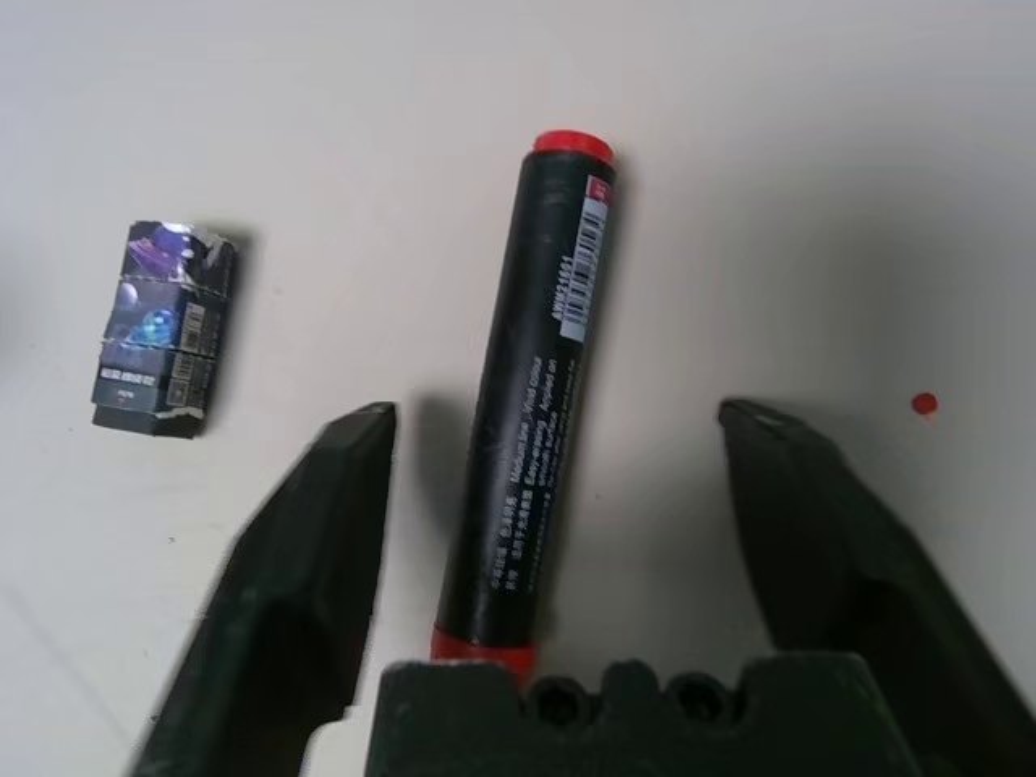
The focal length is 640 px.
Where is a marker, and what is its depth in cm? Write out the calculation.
Pixel: (562, 201)
Edges: (479, 392), (576, 410)
Apparent size = √((576 - 479)² + (410 - 392)²) = 99 px
True size ≈ 1.9 cm
Depth = focal length × true size / apparent size = 640 × 1.9 / 99 = 12.3 cm
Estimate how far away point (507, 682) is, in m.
0.062
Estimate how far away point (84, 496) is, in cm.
13.7
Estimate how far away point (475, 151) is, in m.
0.133
